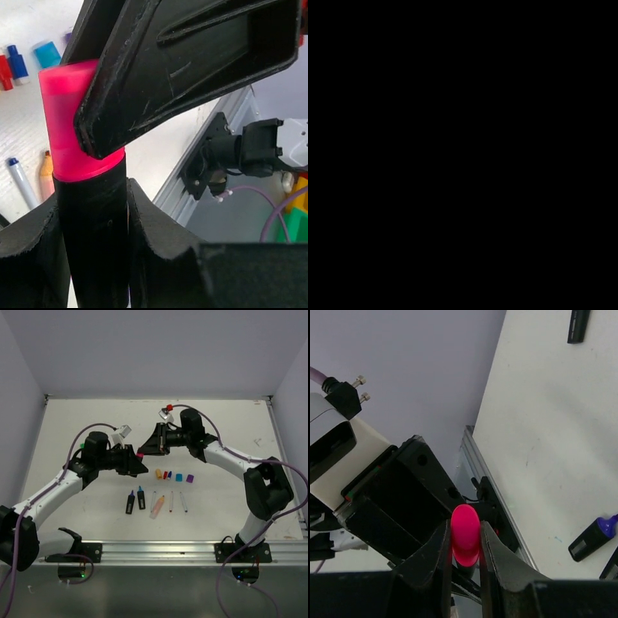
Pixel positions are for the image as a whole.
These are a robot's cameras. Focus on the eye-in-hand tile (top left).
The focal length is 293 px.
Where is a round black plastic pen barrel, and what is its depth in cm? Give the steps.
Position in the image: (96, 247)
Opposite edges: (56, 191), (126, 181)
Size in pixels = sqrt((126 - 56)**2 + (191 - 181)**2) = 71 px
True size ~ 2.5 cm
Distance = focal length * true size / size in pixels = 293 * 2.5 / 71 = 10.3 cm
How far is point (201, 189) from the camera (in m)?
0.523
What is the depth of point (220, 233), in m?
0.588
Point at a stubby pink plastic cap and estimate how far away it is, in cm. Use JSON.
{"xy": [71, 120], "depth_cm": 8.5}
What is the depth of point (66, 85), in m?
0.081
